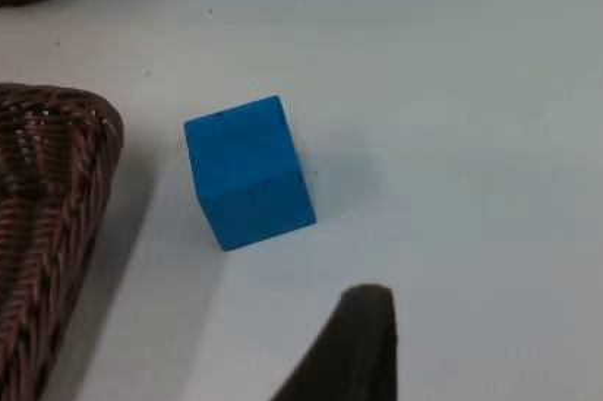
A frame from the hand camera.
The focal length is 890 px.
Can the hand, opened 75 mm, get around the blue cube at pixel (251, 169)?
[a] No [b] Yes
b

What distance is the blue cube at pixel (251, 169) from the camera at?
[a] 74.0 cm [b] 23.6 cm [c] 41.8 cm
c

